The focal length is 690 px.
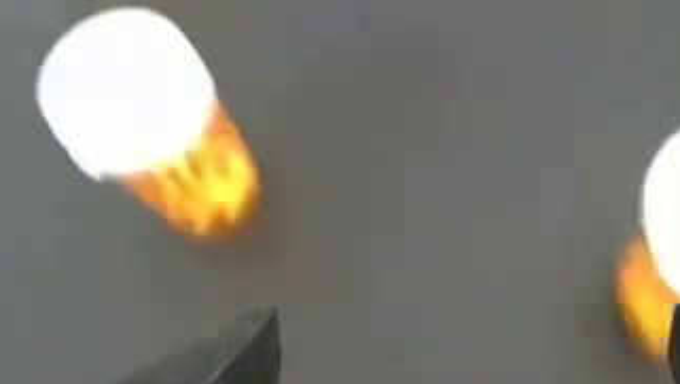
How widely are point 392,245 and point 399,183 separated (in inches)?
0.95

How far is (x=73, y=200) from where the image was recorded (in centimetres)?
27.3

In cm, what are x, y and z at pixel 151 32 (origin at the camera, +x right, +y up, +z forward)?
(-5.7, 4.8, 21.6)

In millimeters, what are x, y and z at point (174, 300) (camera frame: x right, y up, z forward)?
(-58, -38, 247)

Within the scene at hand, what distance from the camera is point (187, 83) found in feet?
0.676

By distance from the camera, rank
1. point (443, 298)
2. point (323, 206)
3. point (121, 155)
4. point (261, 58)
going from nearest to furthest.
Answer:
1. point (121, 155)
2. point (443, 298)
3. point (323, 206)
4. point (261, 58)

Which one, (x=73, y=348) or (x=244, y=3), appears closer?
(x=73, y=348)

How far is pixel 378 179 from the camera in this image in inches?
9.97

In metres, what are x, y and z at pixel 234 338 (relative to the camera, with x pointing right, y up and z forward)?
(-0.014, -0.019, 0.092)

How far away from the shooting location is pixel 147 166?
0.651 ft

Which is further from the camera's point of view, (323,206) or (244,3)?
(244,3)

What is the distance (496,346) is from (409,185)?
0.066 meters

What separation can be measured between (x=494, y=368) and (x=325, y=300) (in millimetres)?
62

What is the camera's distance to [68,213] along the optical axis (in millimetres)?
271

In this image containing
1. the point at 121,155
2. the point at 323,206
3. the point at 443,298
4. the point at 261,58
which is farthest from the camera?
the point at 261,58

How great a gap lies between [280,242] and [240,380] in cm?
16.2

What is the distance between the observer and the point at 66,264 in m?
0.261

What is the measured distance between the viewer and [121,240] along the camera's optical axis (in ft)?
0.858

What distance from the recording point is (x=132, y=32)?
0.217m

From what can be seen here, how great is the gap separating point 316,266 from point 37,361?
0.102m

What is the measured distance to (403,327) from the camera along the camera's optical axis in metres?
0.228

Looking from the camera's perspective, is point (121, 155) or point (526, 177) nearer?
point (121, 155)

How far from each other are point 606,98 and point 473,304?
95 mm
